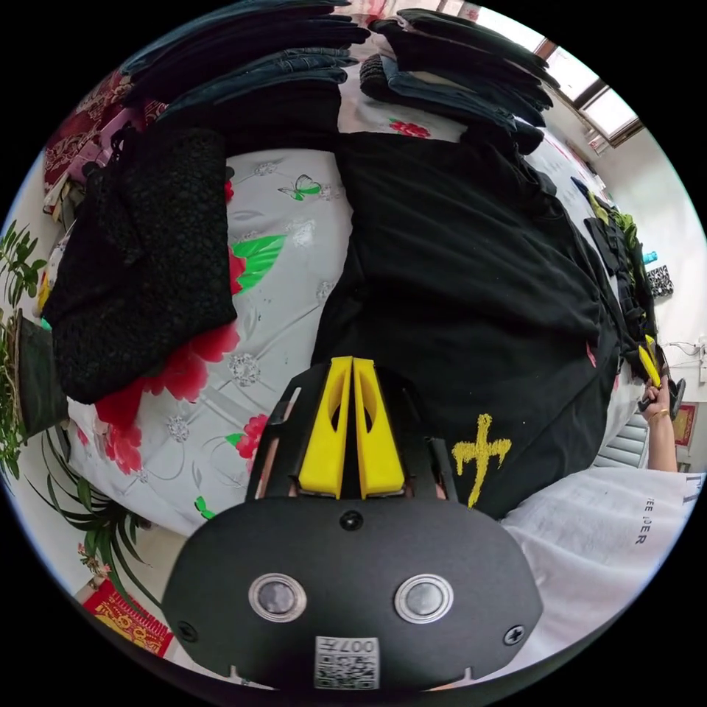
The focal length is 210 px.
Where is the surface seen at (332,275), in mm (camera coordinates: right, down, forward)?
(-27, -101, 239)

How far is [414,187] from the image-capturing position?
230 mm

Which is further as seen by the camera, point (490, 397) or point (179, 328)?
point (490, 397)

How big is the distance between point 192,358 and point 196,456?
0.131 metres

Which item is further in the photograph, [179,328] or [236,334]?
[236,334]

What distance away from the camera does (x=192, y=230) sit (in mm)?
156

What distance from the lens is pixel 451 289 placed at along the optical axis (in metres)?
0.217

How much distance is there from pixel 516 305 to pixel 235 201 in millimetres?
442

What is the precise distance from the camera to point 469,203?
24.5 centimetres

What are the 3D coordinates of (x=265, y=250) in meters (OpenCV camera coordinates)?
(-0.116, -0.140, 0.233)

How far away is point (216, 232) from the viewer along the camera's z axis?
0.594 feet

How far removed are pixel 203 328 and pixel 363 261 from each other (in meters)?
0.190

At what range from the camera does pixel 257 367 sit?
0.227 metres

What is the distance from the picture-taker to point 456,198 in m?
0.241

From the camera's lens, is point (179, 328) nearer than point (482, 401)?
Yes

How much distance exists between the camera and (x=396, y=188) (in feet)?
0.739

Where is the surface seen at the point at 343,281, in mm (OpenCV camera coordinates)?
(-12, -82, 211)

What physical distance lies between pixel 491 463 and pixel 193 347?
1.368 feet

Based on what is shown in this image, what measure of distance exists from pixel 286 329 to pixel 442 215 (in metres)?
0.256

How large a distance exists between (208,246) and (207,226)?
2.6cm

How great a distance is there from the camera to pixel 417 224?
220 millimetres
